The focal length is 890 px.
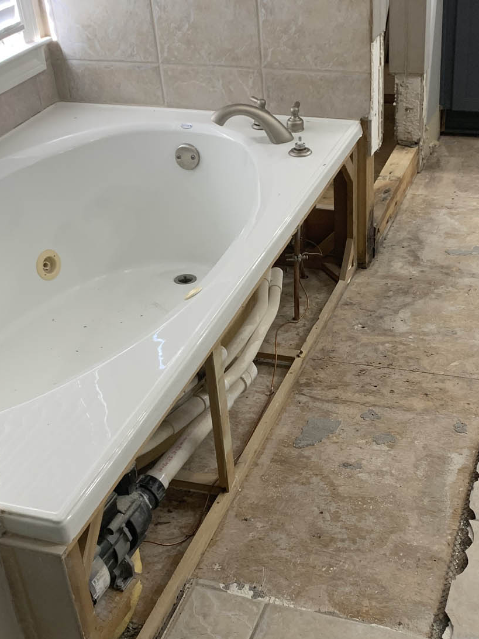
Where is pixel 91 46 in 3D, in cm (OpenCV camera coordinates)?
(-45, -82, 280)

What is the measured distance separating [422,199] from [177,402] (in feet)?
5.27

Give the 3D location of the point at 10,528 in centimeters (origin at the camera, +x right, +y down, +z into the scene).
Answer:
(-33, 31, 130)

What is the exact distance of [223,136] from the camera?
2.56m

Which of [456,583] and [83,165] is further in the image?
[83,165]

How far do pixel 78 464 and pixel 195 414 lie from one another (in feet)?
2.00

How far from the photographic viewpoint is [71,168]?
257 cm

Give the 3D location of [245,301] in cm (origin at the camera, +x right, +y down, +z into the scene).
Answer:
(1, -4, 188)

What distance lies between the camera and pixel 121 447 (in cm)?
140

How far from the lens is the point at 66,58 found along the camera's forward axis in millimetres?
2850

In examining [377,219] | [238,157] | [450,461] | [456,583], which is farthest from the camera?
[377,219]

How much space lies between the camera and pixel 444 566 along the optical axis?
5.63 feet

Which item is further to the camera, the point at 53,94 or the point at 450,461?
the point at 53,94

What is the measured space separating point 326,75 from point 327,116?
0.38 feet

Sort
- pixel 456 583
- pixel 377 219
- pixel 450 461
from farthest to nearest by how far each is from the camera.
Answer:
pixel 377 219
pixel 450 461
pixel 456 583

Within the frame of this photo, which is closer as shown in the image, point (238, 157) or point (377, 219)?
point (238, 157)

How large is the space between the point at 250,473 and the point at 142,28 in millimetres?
1438

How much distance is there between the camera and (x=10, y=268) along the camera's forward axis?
7.90 ft

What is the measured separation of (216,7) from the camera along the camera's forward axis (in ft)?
8.58

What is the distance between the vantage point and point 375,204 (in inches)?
118

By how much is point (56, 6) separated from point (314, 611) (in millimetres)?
1994

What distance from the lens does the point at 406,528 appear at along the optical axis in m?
1.81

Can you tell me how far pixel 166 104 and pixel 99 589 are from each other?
167 cm
